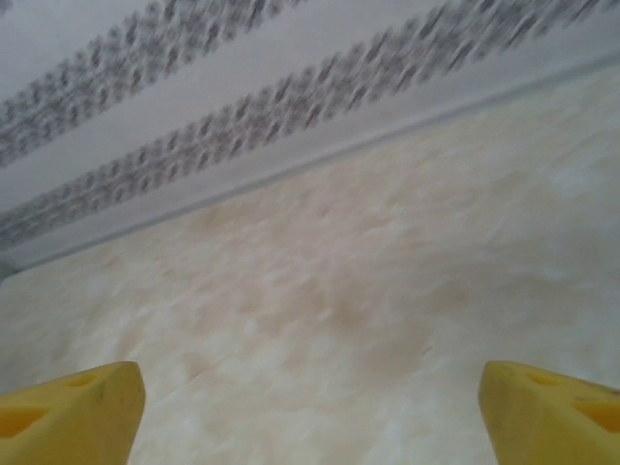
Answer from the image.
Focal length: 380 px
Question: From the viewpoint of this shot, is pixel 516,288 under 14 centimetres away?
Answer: no

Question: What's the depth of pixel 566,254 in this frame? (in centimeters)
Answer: 27.0

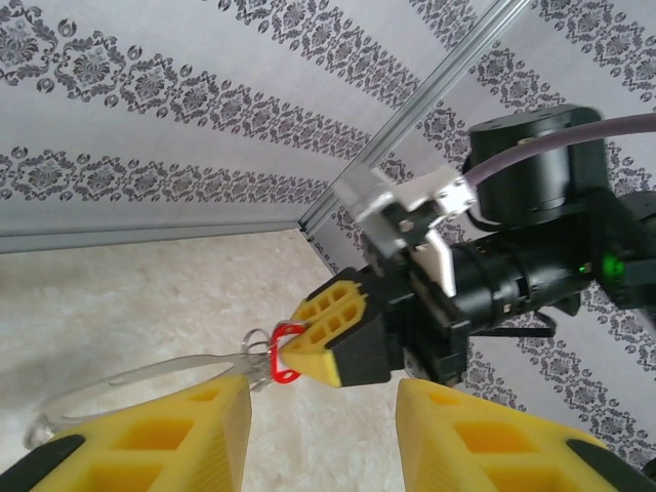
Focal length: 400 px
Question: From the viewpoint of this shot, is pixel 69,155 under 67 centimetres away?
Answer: yes

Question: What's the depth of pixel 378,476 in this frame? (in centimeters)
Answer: 54.2

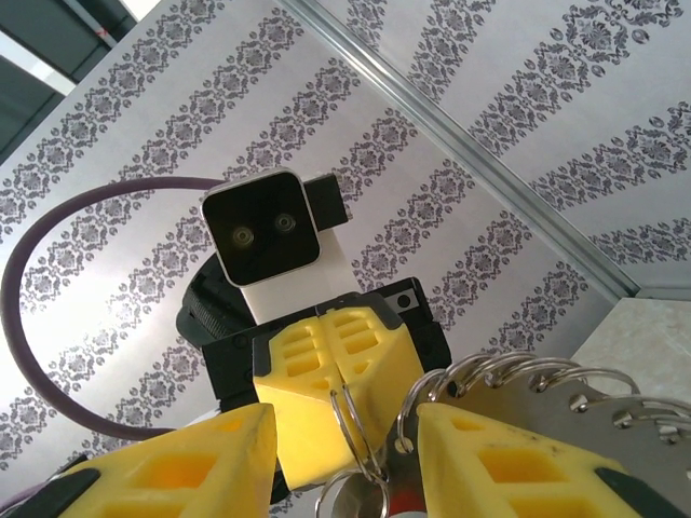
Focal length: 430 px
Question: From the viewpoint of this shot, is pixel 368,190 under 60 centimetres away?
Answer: no

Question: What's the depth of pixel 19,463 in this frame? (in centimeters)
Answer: 71.8

